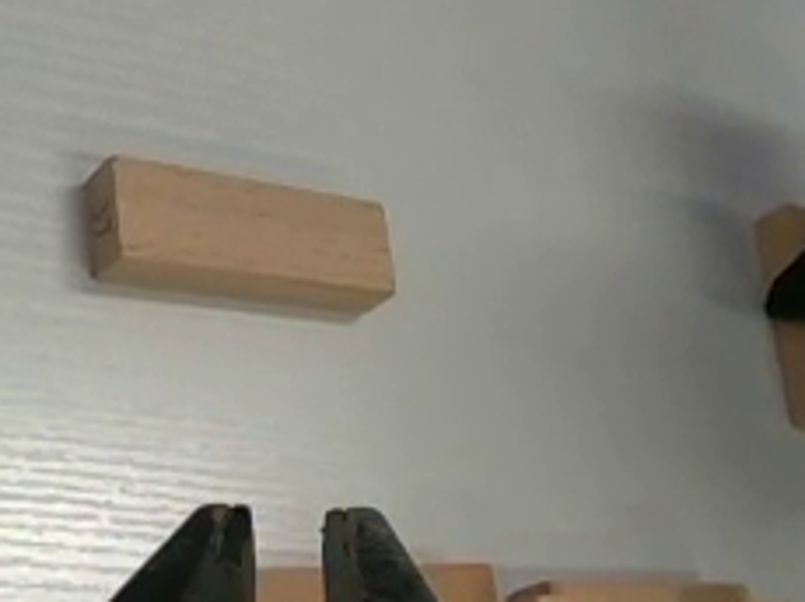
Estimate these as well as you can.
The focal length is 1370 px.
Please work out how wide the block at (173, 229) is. About 1.1 in.
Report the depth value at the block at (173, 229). The block at (173, 229) sits about 11.9 in away.
